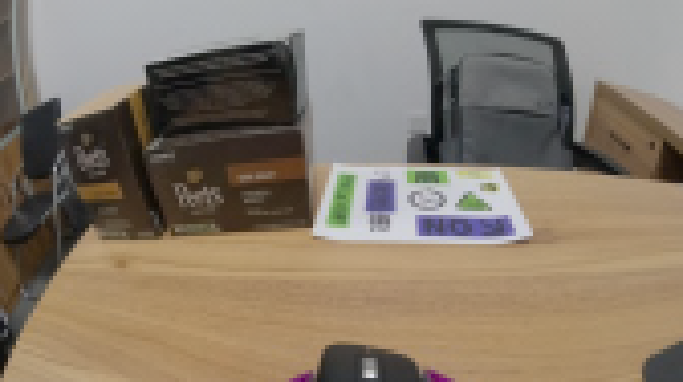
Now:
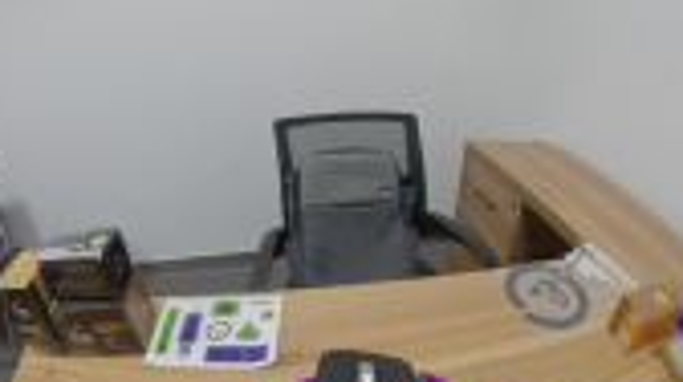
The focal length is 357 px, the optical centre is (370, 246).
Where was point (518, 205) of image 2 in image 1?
[657, 145]
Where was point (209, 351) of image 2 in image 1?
[421, 222]
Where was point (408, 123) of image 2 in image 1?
[555, 47]
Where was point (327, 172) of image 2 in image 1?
[488, 73]
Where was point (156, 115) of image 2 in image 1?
[258, 30]
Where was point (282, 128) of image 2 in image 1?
[431, 29]
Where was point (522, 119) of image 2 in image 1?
[634, 75]
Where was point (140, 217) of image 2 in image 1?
hidden
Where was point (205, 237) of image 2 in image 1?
hidden
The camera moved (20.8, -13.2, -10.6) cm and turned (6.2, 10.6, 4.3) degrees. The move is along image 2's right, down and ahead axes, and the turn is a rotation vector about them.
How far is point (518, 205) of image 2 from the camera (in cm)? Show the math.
In image 1: (657, 145)
Lens distortion: too large to triangulate
Depth ≈ 98.9 cm
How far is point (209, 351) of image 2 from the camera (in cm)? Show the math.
In image 1: (421, 222)
Lens distortion: too large to triangulate
Depth ≈ 44.0 cm
